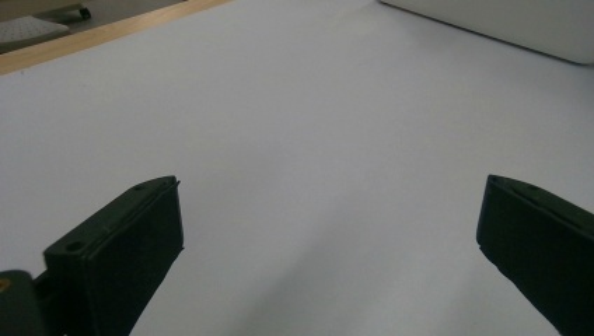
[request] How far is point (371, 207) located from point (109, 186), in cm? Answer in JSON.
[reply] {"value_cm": 16.9}
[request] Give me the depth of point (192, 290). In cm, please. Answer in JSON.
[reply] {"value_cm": 15.4}
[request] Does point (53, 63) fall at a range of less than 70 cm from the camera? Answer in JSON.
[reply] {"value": true}
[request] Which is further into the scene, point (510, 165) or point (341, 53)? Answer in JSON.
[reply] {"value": "point (341, 53)"}
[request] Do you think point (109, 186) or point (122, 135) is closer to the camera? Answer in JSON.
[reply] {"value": "point (109, 186)"}
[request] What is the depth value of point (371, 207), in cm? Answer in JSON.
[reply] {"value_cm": 19.0}
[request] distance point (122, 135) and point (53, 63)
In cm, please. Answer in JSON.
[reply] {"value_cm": 14.8}
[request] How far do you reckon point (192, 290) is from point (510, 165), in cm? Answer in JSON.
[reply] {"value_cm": 22.5}
